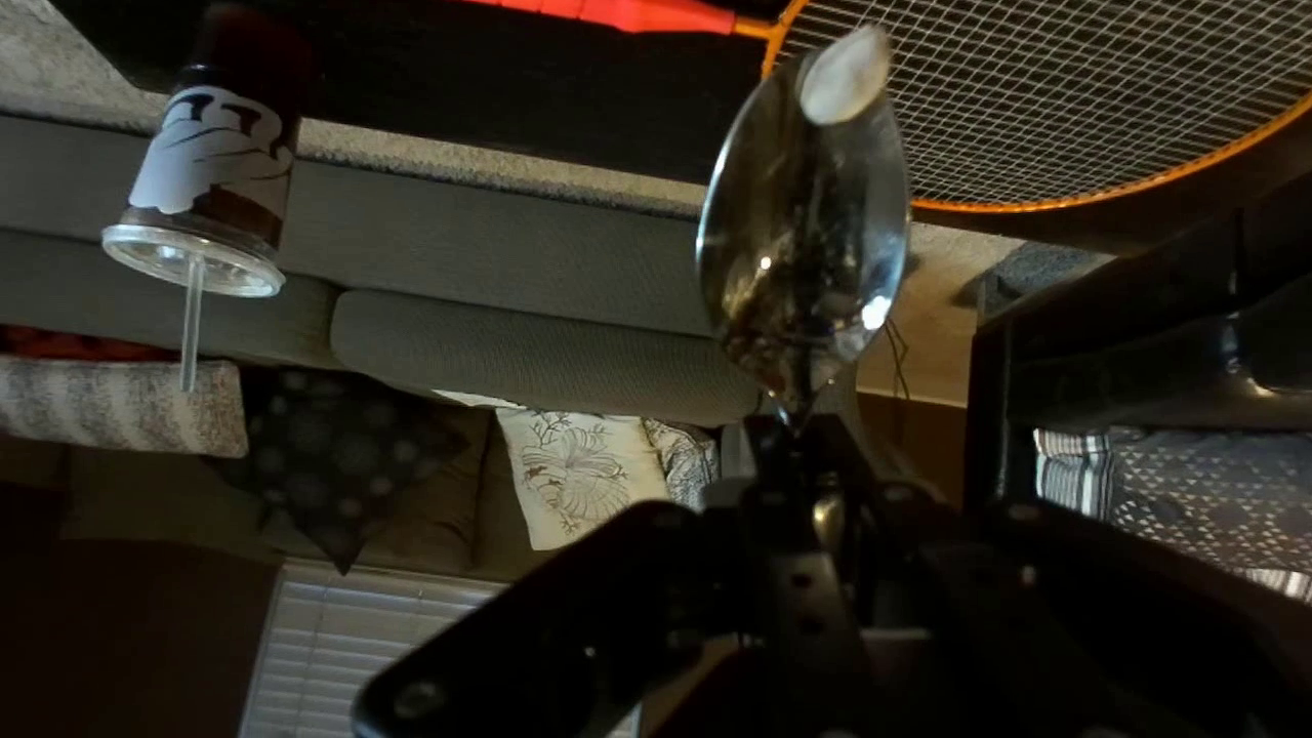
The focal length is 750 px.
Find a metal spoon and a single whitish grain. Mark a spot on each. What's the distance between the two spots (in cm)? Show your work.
Metal spoon: pixel (810, 226), depth ≈ 15.0 cm
Single whitish grain: pixel (847, 77), depth ≈ 13.9 cm
Offset across the image ≈ 2.6 cm
Depth offset = 15.0 − 13.9 = 1.1 cm
Distance = √(offset across the image² + depth offset²) = √(2.6² + 1.1²) = 2.8 cm
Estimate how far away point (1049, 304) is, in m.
1.275
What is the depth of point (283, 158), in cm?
43.9
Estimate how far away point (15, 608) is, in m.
1.930
